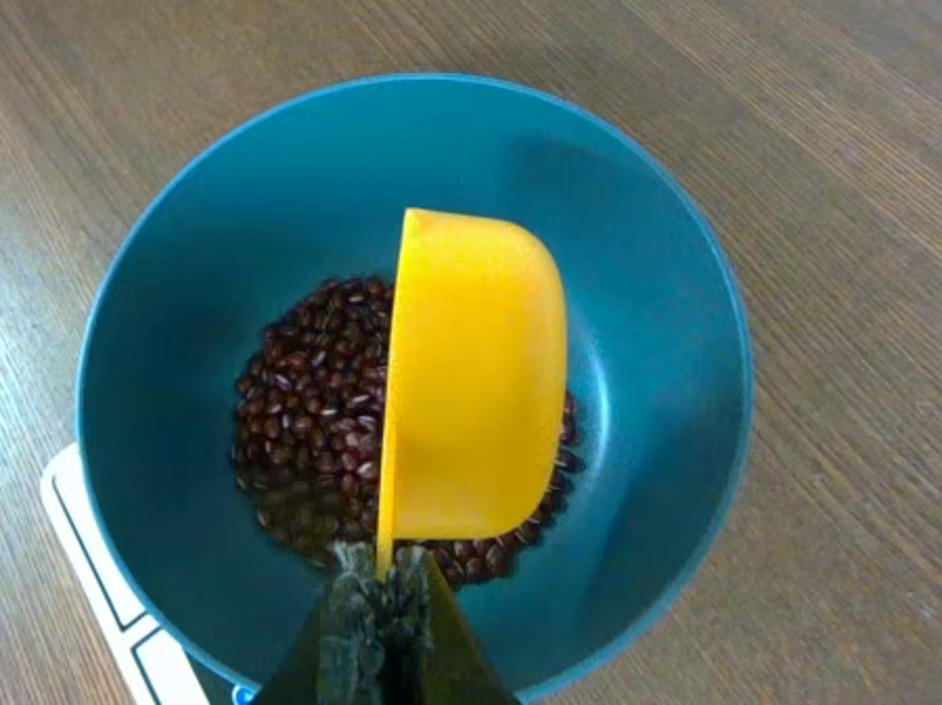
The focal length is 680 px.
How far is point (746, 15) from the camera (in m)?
0.318
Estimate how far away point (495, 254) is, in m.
0.112
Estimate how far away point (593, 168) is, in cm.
19.2
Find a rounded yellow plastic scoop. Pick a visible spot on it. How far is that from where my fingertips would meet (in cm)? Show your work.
Where the fingertips would meet: at (394, 580), depth ≈ 9.5 cm
Rounded yellow plastic scoop: at (478, 298), depth ≈ 10.6 cm
Ahead = object depth - fingertip depth = 10.6 - 9.5 = 1.1 cm
Right of the fingertips ≈ 1.3 cm
Down from the fingertips ≈ -4.0 cm
Straight-line distance = √(ahead² + right² + down²) = √(1.1² + 1.3² + (-4.0)²) = 4.3 cm
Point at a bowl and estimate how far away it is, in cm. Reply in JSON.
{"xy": [273, 216], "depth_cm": 22.8}
